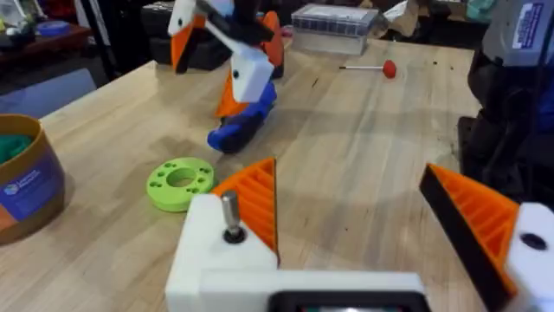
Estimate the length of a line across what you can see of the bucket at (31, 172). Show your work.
Real span ≈ 13.6 cm
Opposite edges: (32, 118), (32, 232)
Span in the image = 232 - 118 = 114 px
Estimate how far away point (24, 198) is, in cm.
33.6
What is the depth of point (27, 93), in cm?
129.0
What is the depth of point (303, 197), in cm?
40.3
